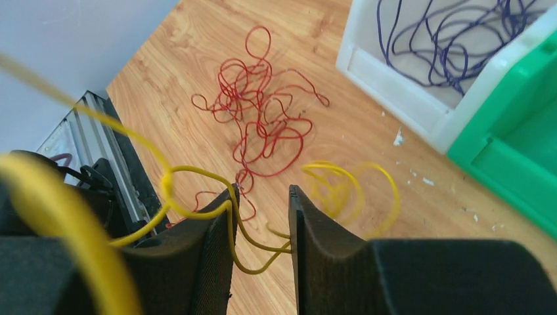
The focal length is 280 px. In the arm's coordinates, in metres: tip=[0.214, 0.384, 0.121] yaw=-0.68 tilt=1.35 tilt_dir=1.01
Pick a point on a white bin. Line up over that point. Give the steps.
White bin: at (394, 85)
Going straight down, the gripper lands at: (329, 229)
Offset right in the picture: about 0.072 m
Offset up in the picture: about 0.091 m
Picture right, in the arm's axes = (cos(yaw), sin(yaw)) = (cos(-0.68), sin(-0.68)) = (0.778, -0.629)
Picture up, in the arm's axes = (-sin(yaw), cos(yaw)) = (0.629, 0.778)
Move = offset right * picture right + offset up * picture up = 0.072 * (0.778, -0.629) + 0.091 * (0.629, 0.778) = (0.113, 0.026) m
Goal = tip + move = (0.214, 0.384) + (0.113, 0.026) = (0.327, 0.410) m
Length of the move = sqrt(0.113^2 + 0.026^2) = 0.116 m
Lined up already (within 0.02 m)? 0.116 >= 0.02, so no
